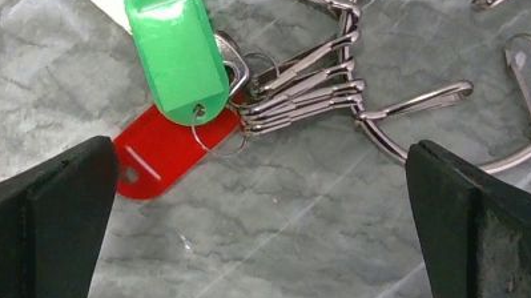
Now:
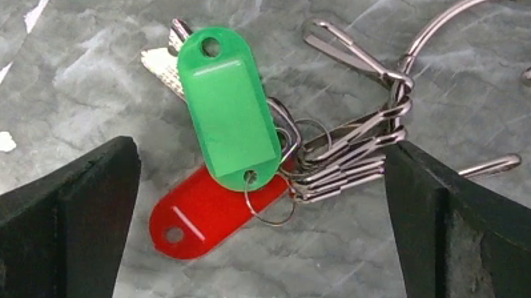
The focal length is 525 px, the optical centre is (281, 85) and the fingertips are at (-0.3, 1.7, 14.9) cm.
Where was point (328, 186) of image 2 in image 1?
[277, 117]
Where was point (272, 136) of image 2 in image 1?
[220, 70]
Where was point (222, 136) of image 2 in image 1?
[170, 71]
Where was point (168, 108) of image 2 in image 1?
[116, 45]
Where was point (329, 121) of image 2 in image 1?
[279, 54]
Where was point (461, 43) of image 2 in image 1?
out of view
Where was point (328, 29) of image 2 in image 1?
out of view
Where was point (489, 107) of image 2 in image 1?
[440, 36]
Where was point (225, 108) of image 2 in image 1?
[172, 44]
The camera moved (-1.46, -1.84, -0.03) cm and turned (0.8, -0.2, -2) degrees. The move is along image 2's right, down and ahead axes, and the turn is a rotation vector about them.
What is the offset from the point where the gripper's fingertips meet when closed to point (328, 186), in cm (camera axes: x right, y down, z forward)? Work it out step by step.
Match in image 1: (277, 117)
Lens distortion: small
Without the rotation = (277, 117) rotated by (-0.8, 0.2, 2) degrees = (278, 124)
Parallax in y = 124 - 186 = -62 px
Pixels from centre = 124 - 85 = 39 px
Depth = (focal length * move down - pixels from centre * move ahead) / parallax = (525 * (-1.84) - 39 * (-0.03)) / (-62) = (-966 - (-1.17)) / (-62) = -964.83 / (-62) = 15.6 cm
Right of the camera = (x - centre x) * depth / focal length = (328 - 281) * 15.6 / 525 = 1.4 cm
Down from the camera = (y - centre y) * depth / focal length = (186 - 85) * 15.6 / 525 = 3.0 cm
From the fingertips = (right, down, depth) - fingertips = (1.4, 3.0, 15.6) - (-0.3, 1.7, 14.9) = (1.7, 1.3, 0.7) cm
If I closed now, would that point be between the fingertips? maybe
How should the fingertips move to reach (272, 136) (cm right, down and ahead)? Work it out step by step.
Match in image 1: (220, 70)
Lens distortion: small
Without the rotation = (220, 70) rotated by (-0.8, 0.2, 2) degrees = (222, 75)
Parallax in y = 75 - 136 = -61 px
Pixels from centre = 75 - 85 = -10 px
Depth = (focal length * move down - pixels from centre * move ahead) / parallax = (525 * (-1.84) - (-10) * (-0.03)) / (-61) = (-966 - 0.3) / (-61) = -966.3 / (-61) = 15.8 cm
Right of the camera = (x - centre x) * depth / focal length = (272 - 281) * 15.8 / 525 = -0.3 cm
Down from the camera = (y - centre y) * depth / focal length = (136 - 85) * 15.8 / 525 = 1.5 cm
From the fingertips = (right, down, depth) - fingertips = (-0.3, 1.5, 15.8) - (-0.3, 1.7, 14.9) = (0.0, -0.2, 0.9) cm
If I closed now, would that point be between the fingertips? maybe
